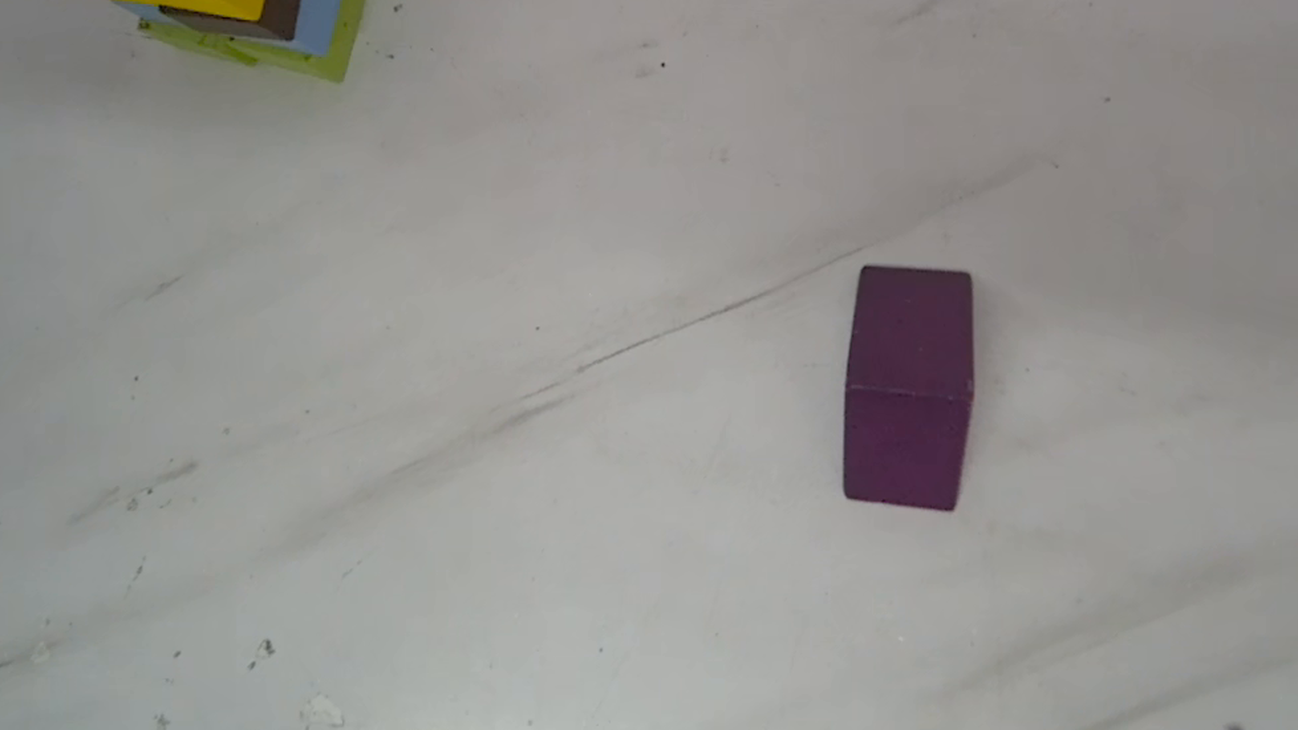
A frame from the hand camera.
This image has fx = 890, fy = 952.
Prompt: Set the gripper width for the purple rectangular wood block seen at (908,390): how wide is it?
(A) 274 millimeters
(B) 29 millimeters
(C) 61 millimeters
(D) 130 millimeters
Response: B

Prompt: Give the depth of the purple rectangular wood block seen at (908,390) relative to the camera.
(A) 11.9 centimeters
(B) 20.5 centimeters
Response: B

